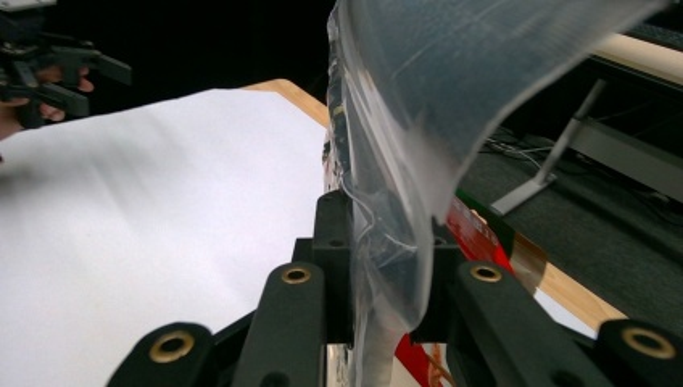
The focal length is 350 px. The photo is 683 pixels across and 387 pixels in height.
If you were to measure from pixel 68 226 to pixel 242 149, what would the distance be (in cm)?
25.8

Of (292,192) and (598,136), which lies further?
(598,136)

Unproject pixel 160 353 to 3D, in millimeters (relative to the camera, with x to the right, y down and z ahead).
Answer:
(-28, 25, 54)

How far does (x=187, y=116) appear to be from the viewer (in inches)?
24.93

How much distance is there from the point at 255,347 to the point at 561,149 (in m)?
1.795

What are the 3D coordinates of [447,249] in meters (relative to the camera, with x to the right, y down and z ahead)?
(0.024, 0.013, 0.079)

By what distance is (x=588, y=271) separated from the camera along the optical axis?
1356 mm

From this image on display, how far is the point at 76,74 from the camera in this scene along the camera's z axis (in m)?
0.437

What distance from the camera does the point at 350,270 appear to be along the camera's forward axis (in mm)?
80

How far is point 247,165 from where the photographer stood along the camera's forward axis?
21.82 inches

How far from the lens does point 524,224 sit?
4.961ft

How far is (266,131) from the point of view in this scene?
0.629 m

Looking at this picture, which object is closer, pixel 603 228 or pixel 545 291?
pixel 545 291

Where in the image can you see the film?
[395,186]

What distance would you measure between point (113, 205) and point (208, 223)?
13.1 centimetres

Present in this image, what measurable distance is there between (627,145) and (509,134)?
28.22 inches

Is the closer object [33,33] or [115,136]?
[33,33]

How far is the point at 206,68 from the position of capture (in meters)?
1.306
